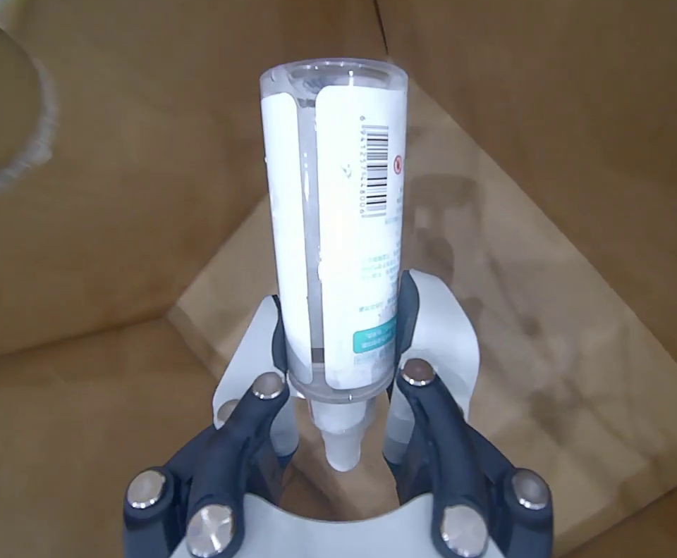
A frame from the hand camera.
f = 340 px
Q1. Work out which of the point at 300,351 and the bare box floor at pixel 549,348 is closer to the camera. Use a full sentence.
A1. In the comparison between the point at 300,351 and the bare box floor at pixel 549,348, the closer to the camera is the point at 300,351.

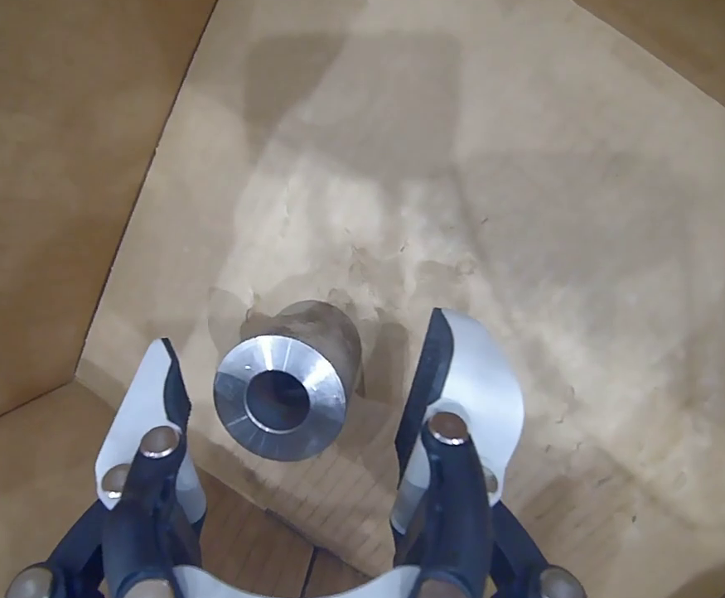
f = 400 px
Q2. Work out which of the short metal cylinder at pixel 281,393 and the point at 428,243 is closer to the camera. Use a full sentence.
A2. In the comparison between the short metal cylinder at pixel 281,393 and the point at 428,243, the closer to the camera is the short metal cylinder at pixel 281,393.

